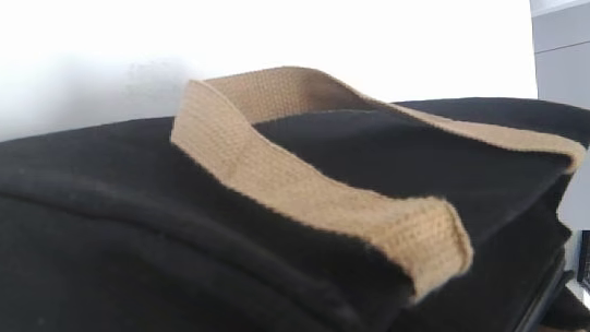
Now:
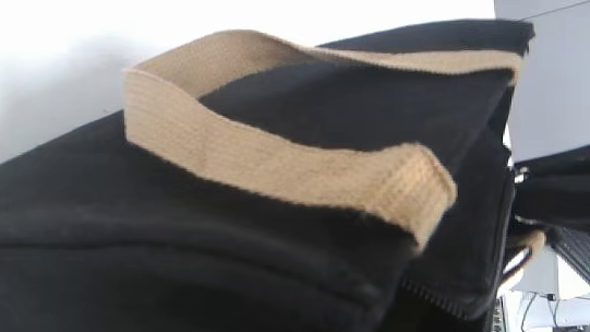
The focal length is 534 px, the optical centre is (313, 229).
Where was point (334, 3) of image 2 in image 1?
[382, 34]
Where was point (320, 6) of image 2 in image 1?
[368, 36]
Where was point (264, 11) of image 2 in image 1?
[315, 41]
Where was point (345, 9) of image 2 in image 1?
[392, 40]
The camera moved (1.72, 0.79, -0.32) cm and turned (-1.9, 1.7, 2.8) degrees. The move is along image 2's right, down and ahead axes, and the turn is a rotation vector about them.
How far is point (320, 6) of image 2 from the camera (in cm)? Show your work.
Match in image 1: (368, 36)
Lens distortion: small
Without the rotation = (368, 36) rotated by (1.9, -1.7, -2.8) degrees = (343, 14)
Shift in x = 343 - 320 = 23 px
Pixels from centre = 343 - 313 = 30 px
Depth = (focal length × move right - pixels from centre × move ahead) / shift = (534 × 1.72 - 30 × (-0.32)) / 23 = (918.48 - (-9.6)) / 23 = 928.08 / 23 = 40.4 cm
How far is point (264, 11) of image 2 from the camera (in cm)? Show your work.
Match in image 1: (315, 41)
Lens distortion: small
Without the rotation = (315, 41) rotated by (1.9, -1.7, -2.8) degrees = (289, 21)
Shift in x = 289 - 264 = 25 px
Pixels from centre = 289 - 313 = -24 px
Depth = (focal length × move right - pixels from centre × move ahead) / shift = (534 × 1.72 - (-24) × (-0.32)) / 25 = (918.48 - 7.68) / 25 = 910.8 / 25 = 36.4 cm
